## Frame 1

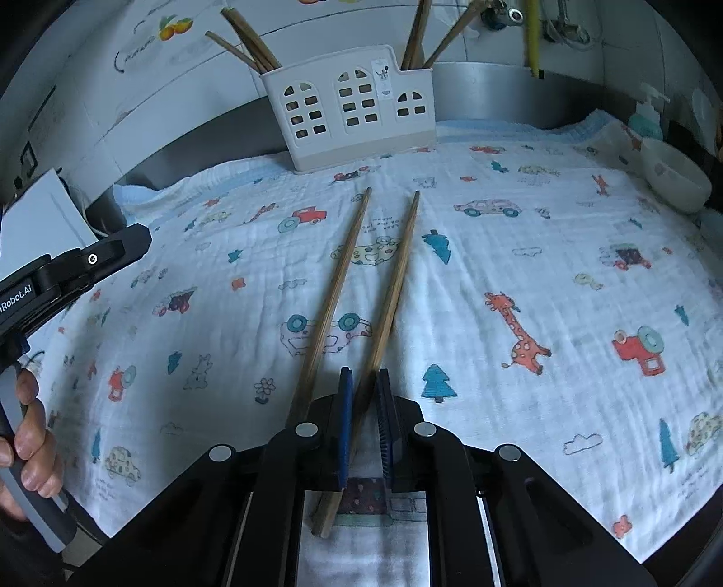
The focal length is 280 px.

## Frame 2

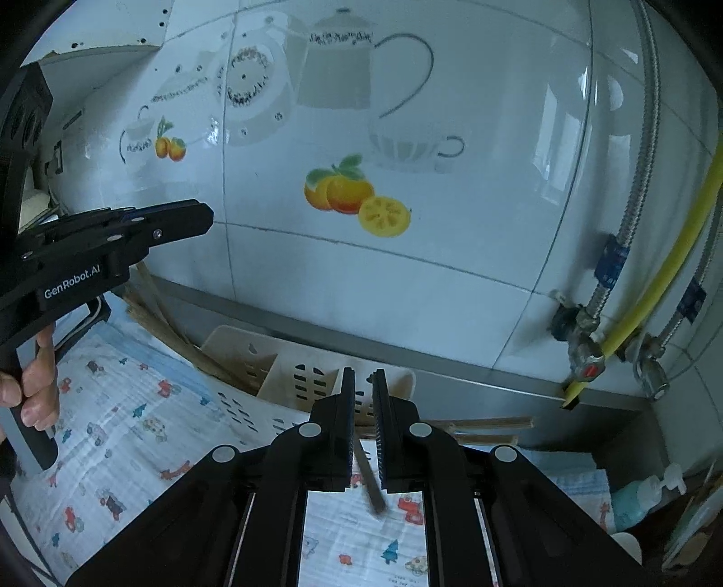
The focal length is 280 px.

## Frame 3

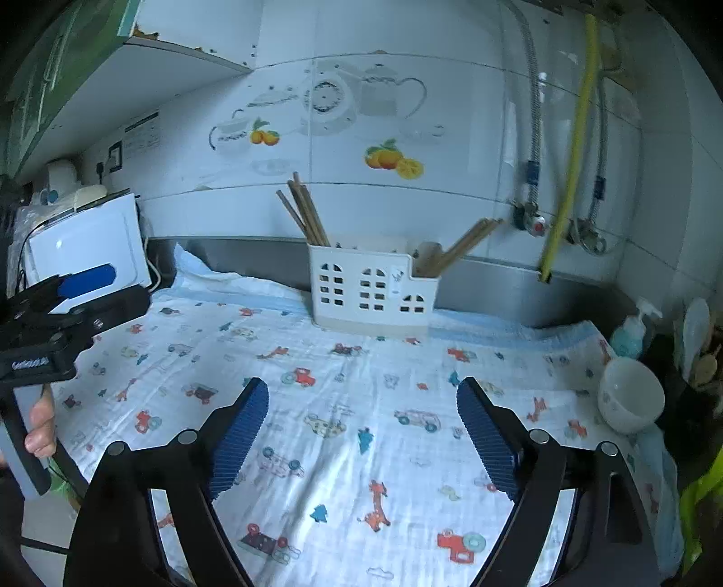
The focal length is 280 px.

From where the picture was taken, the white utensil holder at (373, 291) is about 40.1 cm away.
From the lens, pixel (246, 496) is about 20.2 cm away.
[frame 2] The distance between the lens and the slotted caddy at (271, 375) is 24.4 cm.
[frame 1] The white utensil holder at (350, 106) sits 25.2 cm from the camera.
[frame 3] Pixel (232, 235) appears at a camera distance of 53.7 cm.
